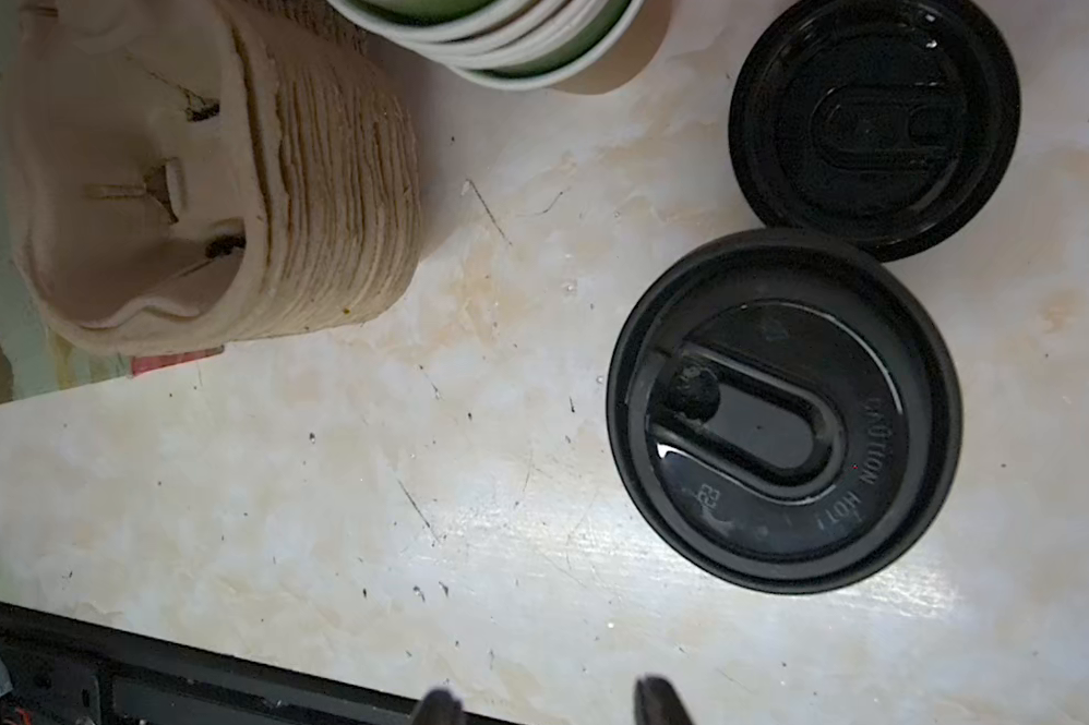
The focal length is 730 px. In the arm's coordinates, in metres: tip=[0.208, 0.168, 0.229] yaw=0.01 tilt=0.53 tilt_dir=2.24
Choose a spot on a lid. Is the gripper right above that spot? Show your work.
Lid: pixel (786, 415)
Where the gripper would land: (690, 498)
Error right in the picture ~ 0.023 m
Error up in the picture ~ 0.023 m
Picture right, in the arm's axes = (cos(yaw), sin(yaw)) = (cos(0.01), sin(0.01)) = (1.000, 0.010)
Picture up, in the arm's axes = (-sin(yaw), cos(yaw)) = (-0.010, 1.000)
Move = error right * picture right + error up * picture up = 0.023 * (1.000, 0.010) + 0.023 * (-0.010, 1.000) = (0.023, 0.023) m
Target = tip + move = (0.208, 0.168) + (0.023, 0.023) = (0.231, 0.191) m
Length of the move = sqrt(0.023**2 + 0.023**2) = 0.033 m
Lined up (within 0.02 m)? 0.033 >= 0.02, so no
